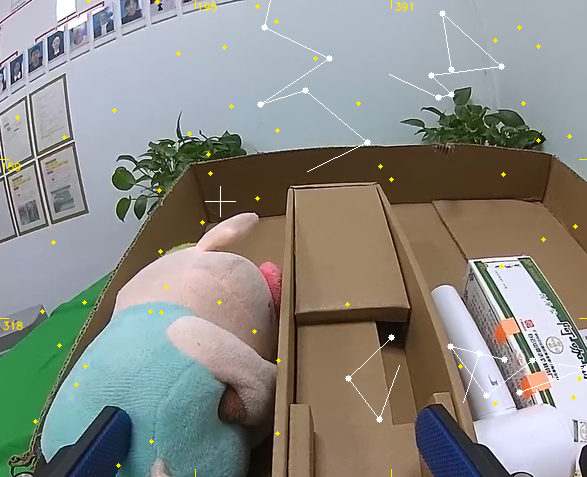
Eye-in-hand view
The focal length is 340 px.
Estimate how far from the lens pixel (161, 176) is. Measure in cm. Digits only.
98.2
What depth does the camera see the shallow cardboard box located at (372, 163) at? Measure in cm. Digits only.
36.4
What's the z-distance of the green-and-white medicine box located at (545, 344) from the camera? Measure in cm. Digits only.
15.8
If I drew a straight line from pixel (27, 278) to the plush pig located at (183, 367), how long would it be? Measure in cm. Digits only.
177.7
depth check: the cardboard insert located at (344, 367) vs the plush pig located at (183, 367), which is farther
cardboard insert
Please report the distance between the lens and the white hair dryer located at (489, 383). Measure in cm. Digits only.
14.5
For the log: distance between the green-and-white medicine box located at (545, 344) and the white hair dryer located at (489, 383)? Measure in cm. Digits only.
5.3
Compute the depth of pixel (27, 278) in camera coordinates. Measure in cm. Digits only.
133.8
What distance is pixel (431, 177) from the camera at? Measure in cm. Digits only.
36.8
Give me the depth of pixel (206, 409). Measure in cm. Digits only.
10.9
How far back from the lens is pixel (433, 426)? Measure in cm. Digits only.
8.9
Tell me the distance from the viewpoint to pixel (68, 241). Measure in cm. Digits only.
129.0
